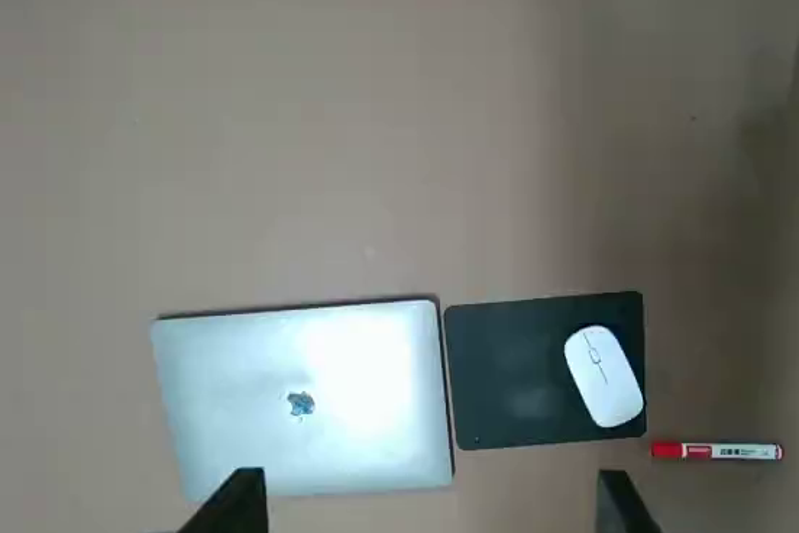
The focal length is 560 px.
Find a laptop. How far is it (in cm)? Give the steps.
Location: (326, 396)
Opposite edges: (167, 412), (445, 392)
Span in the image = √((445 - 167)² + (412 - 392)²) = 279 px
Actual span ≈ 30.6 cm
Depth = focal length × actual span / span in the image = 560 × 30.6 / 279 = 61.4 cm
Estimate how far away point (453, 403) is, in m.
0.608
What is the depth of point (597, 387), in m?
0.579
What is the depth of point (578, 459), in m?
0.621
